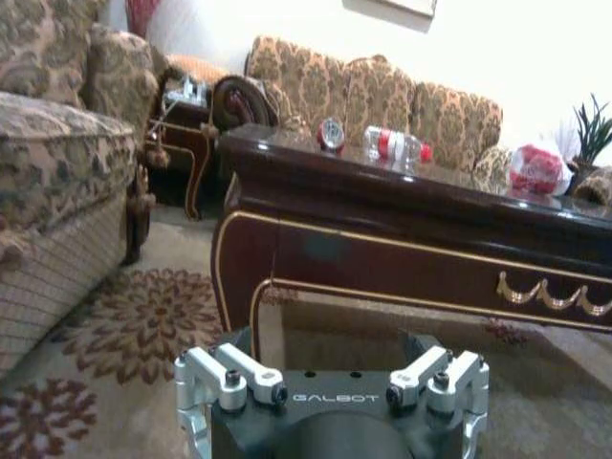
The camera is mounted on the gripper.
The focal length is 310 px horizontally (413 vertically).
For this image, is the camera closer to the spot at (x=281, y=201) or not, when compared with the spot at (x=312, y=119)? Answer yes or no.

yes

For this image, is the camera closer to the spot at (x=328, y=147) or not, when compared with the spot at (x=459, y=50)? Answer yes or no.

yes

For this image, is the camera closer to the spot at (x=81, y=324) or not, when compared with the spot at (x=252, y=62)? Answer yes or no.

yes

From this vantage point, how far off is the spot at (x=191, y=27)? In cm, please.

242 centimeters

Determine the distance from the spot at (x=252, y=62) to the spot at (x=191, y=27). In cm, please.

62 centimeters

